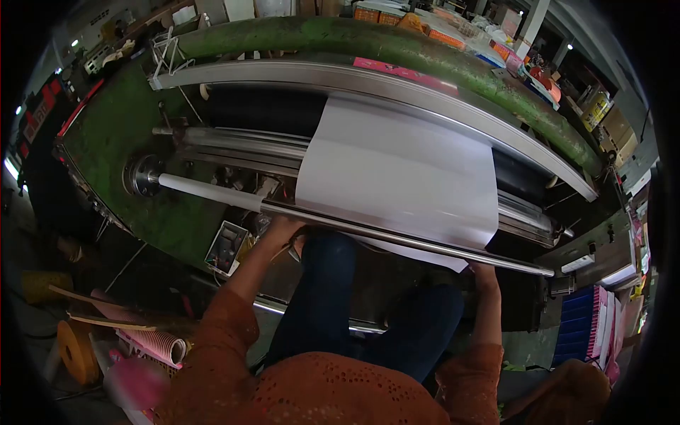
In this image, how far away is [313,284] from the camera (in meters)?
0.486

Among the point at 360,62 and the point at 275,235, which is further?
the point at 360,62

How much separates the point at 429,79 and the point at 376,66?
247 mm

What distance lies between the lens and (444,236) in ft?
1.414

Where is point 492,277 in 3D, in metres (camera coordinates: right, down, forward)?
(0.356, 0.137, 0.377)

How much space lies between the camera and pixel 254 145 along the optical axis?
445 millimetres

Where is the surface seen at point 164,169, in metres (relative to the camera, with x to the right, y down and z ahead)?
(-0.466, -0.131, 0.453)

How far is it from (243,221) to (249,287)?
747mm

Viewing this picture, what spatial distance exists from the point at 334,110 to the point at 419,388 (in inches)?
22.81

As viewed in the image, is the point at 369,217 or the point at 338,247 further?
the point at 338,247

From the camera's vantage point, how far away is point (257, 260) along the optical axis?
1.342 feet

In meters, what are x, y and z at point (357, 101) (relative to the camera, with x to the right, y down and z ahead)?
(0.059, -0.284, 0.481)

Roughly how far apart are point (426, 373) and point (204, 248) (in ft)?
3.117

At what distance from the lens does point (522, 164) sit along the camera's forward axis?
17.42 inches

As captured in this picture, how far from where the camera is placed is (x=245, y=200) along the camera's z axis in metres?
0.373

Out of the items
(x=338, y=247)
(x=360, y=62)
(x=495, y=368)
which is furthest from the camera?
(x=360, y=62)

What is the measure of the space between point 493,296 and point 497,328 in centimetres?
7.5

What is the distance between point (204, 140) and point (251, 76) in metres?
0.214

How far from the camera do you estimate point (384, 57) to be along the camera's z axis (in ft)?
0.944

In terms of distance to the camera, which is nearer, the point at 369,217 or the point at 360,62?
the point at 369,217

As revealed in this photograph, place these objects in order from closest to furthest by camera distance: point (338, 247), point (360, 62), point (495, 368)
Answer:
point (495, 368), point (338, 247), point (360, 62)

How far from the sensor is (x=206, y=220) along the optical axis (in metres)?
0.807

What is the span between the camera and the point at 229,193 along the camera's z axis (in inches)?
15.02
